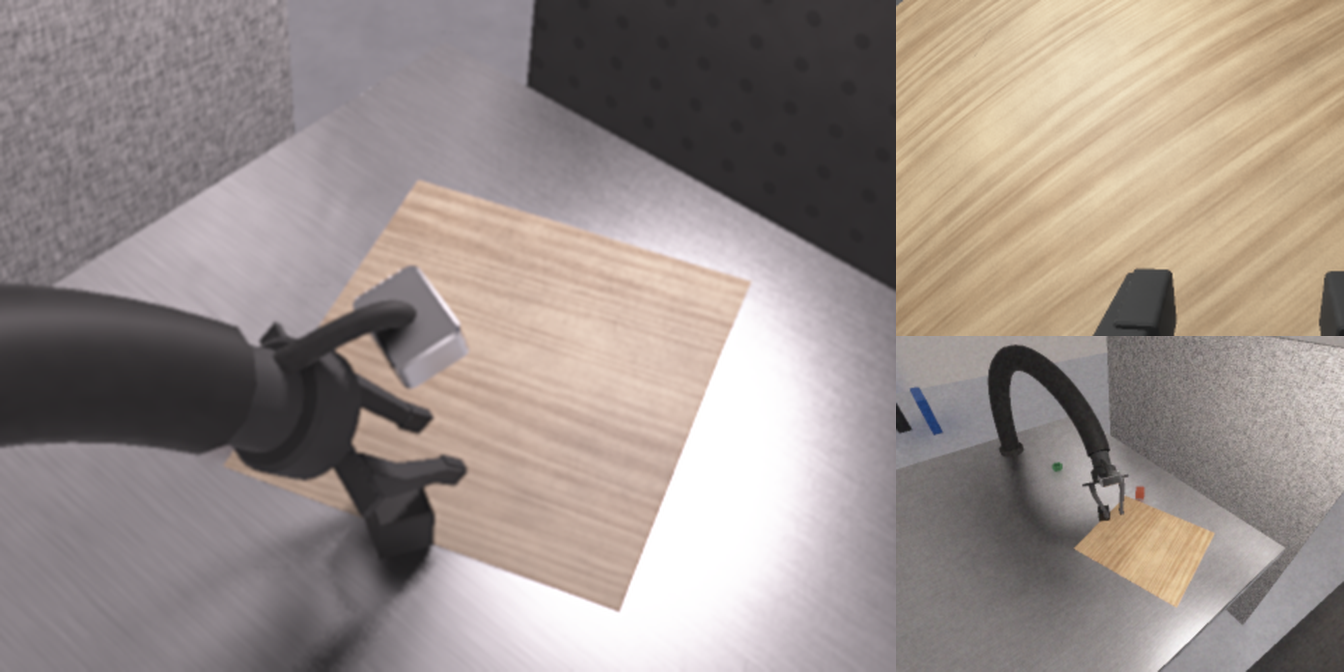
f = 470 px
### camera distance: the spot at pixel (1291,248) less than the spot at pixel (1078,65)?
Yep.

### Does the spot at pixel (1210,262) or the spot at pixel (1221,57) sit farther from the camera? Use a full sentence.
When the spot at pixel (1210,262) and the spot at pixel (1221,57) are compared by camera distance, the farther is the spot at pixel (1221,57).

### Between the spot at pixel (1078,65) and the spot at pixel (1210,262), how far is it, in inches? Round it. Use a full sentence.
Measured in 3D, the distance from the spot at pixel (1210,262) to the spot at pixel (1078,65) is 4in.

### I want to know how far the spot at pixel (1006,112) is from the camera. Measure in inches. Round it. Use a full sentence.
The distance from the camera to the spot at pixel (1006,112) is 7in.

